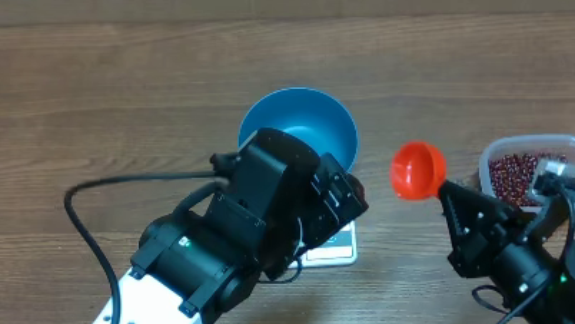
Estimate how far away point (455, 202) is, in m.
0.692
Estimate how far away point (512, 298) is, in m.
0.618
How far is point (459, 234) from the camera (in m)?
0.670
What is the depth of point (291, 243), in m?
0.590
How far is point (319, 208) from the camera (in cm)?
61.6
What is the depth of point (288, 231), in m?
0.583
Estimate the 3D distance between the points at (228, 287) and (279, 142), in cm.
12.3
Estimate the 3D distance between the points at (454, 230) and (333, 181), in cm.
14.5
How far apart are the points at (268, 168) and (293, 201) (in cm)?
4.7
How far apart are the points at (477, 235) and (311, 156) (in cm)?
21.7
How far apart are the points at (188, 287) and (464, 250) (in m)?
0.302
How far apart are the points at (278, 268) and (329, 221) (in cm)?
7.7
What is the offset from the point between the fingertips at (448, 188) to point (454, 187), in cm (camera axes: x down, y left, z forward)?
0.0, -0.3, -1.2
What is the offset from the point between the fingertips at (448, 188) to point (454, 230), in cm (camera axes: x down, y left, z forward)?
4.5, 0.0, -2.2
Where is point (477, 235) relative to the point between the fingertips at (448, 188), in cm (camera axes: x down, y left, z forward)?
5.1, -1.5, -5.3
